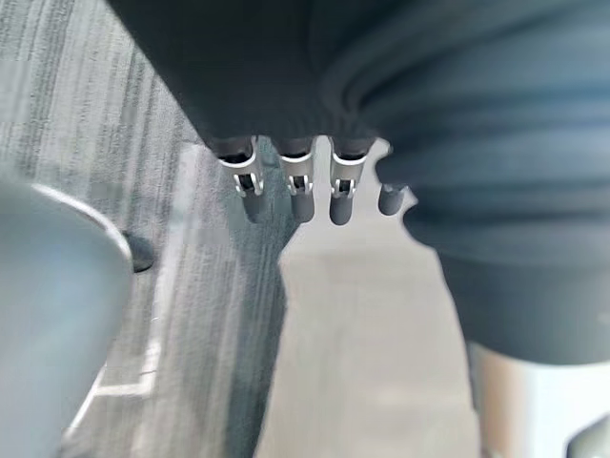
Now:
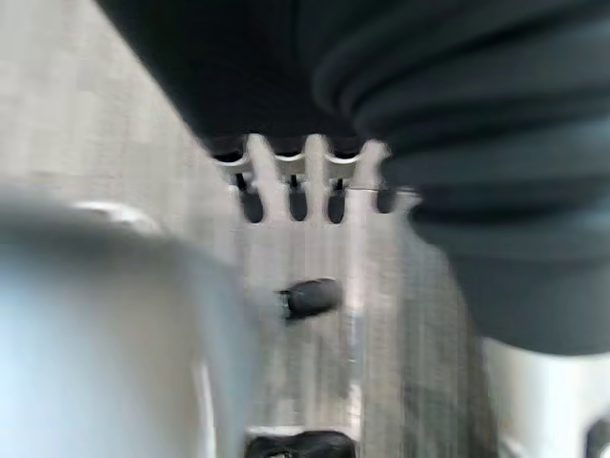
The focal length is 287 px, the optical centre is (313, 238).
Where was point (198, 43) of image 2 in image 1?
on the gripper
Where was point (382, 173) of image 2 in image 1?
on the gripper
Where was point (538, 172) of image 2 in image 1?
on the gripper
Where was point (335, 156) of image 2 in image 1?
on the gripper
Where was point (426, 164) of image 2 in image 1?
on the gripper
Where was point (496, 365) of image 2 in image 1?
on the gripper
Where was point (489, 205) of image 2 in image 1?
on the gripper
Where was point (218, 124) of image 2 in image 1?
on the gripper
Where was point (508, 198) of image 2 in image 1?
on the gripper
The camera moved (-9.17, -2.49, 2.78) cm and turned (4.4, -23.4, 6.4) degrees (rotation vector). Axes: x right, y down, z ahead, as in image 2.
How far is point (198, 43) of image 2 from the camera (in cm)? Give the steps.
In image 1: it moves with the camera, so can't triangulate
Depth by eye ≈ 6.2 cm
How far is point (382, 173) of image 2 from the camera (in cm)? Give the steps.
In image 1: it moves with the camera, so can't triangulate
Depth by eye ≈ 7.5 cm
